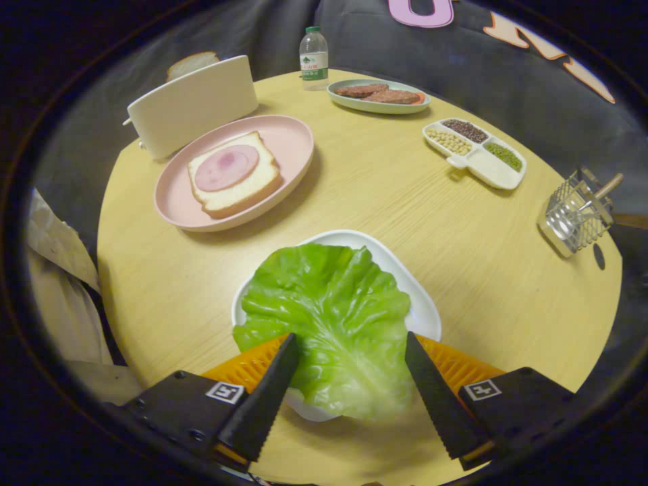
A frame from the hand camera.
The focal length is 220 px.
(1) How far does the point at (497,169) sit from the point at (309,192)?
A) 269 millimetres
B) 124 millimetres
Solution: A
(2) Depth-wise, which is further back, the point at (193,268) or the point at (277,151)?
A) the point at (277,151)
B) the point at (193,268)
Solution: A
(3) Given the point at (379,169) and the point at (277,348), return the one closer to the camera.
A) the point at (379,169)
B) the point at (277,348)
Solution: B
